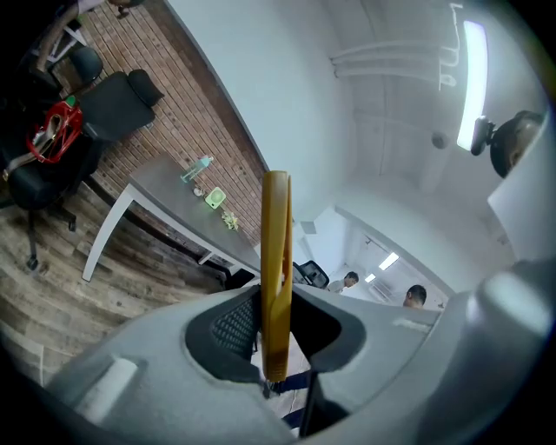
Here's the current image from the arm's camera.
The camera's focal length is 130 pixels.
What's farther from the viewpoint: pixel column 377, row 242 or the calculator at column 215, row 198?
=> Pixel column 377, row 242
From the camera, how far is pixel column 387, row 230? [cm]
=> 141.4 cm
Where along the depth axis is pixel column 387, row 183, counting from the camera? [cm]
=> 179.7 cm
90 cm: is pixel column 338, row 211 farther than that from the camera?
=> Yes
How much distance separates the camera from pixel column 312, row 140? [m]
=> 1.419 m
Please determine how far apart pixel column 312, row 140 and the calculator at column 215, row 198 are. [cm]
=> 129.0 cm
